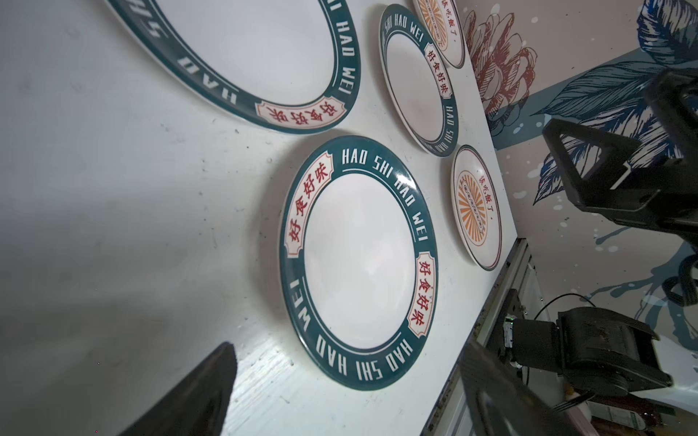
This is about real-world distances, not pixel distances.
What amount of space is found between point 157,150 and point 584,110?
2.242 ft

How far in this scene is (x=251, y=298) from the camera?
0.14 meters

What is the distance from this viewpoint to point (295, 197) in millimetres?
148

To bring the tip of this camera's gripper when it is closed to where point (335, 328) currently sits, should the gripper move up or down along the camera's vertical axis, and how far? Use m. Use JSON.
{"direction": "down", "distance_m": 0.023}

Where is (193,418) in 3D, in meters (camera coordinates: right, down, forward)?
(-0.044, 0.055, 0.070)

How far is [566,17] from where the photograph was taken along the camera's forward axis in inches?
18.33

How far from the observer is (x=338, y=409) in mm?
167

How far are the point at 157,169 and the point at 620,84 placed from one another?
69.4cm

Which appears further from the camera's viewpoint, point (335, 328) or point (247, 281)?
point (335, 328)

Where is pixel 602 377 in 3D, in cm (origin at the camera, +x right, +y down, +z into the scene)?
(29.2, 17.7, 28.0)

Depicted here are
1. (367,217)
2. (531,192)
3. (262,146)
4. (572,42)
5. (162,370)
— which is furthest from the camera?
(531,192)

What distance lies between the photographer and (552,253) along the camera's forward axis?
58.3cm

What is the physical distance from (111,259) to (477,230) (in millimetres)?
408

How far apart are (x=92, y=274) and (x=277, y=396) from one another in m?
0.11

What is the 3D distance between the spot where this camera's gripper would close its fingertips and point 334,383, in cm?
9.6

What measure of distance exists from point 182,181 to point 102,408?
0.09 meters

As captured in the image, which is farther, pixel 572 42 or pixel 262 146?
pixel 572 42

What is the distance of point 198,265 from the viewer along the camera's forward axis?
12.5 centimetres

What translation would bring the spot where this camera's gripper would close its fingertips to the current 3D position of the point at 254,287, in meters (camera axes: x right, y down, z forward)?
(-0.053, -0.010, 0.047)

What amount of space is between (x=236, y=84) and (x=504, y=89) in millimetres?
624

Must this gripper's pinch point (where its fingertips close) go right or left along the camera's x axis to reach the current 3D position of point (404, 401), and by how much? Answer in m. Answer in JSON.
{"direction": "right", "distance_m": 0.050}

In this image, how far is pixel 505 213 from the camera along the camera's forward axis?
1.711ft

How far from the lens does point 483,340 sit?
0.34 meters

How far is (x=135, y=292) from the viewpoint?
107 millimetres

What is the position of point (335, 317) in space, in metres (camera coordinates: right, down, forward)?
(-0.008, 0.068, 0.170)

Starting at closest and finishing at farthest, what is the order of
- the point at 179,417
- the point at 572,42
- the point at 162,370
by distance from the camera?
1. the point at 179,417
2. the point at 162,370
3. the point at 572,42

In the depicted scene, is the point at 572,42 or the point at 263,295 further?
the point at 572,42
